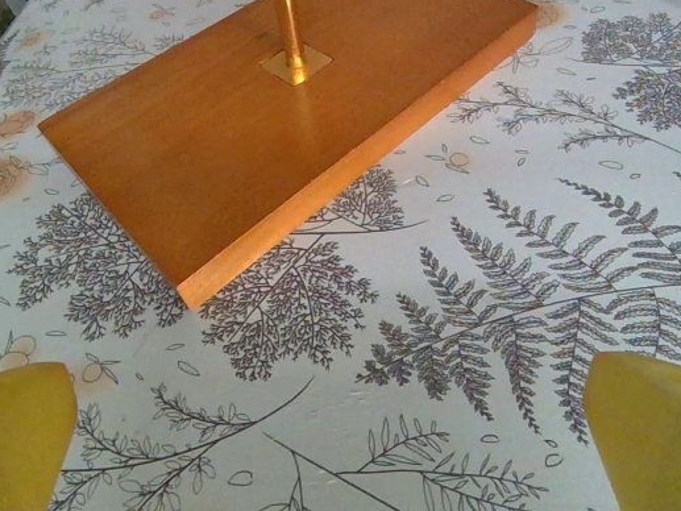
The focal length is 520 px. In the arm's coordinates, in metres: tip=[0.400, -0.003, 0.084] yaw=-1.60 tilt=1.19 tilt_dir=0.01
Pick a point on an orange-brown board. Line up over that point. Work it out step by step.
Orange-brown board: at (287, 103)
Where the gripper would land: (352, 478)
Error right in the picture ≈ -0.020 m
Error up in the picture ≈ 0.145 m
Picture right, in the arm's axes = (cos(yaw), sin(yaw)) = (cos(-1.60), sin(-1.60)) = (-0.029, -1.000)
Picture up, in the arm's axes = (-sin(yaw), cos(yaw)) = (1.000, -0.029)
Move = error right × picture right + error up × picture up = -0.020 × (-0.029, -1.000) + 0.145 × (1.000, -0.029) = (0.146, 0.016) m
Goal = tip + move = (0.400, -0.003) + (0.146, 0.016) = (0.546, 0.013) m
Distance to move = √(0.146² + 0.016²) = 0.147 m
Lined up before moving (within 0.02 m)? 0.147 ≥ 0.02, so no
